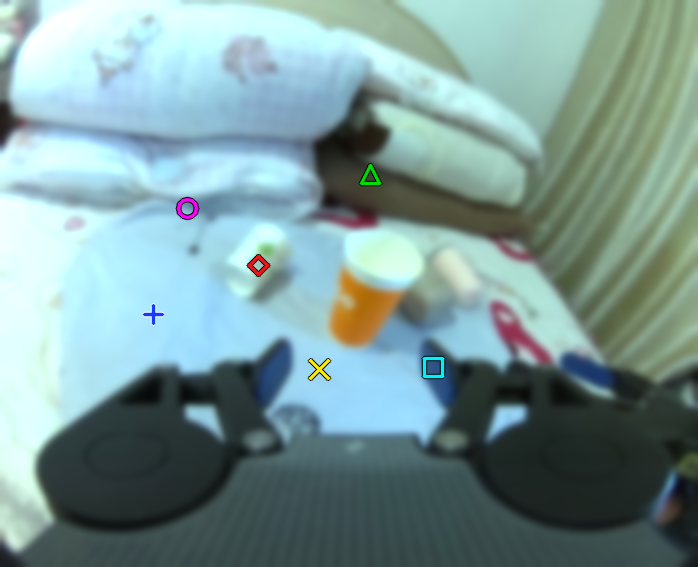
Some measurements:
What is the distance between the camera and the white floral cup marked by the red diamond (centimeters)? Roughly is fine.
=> Around 37 centimeters.
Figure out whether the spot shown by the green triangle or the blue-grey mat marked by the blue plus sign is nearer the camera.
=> The blue-grey mat marked by the blue plus sign.
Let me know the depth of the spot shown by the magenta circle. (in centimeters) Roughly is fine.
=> Around 44 centimeters.
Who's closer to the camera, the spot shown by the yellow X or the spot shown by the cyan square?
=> The spot shown by the cyan square.
